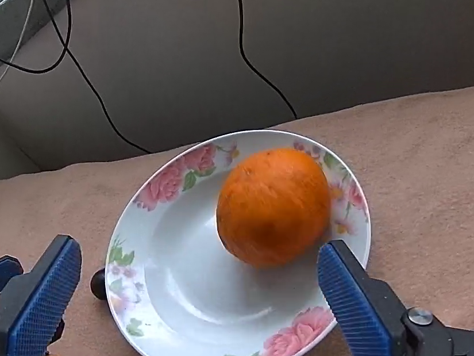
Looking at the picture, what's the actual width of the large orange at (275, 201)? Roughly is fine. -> Best guess: 0.07 meters.
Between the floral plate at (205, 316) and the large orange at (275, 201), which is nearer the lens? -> The large orange, I think.
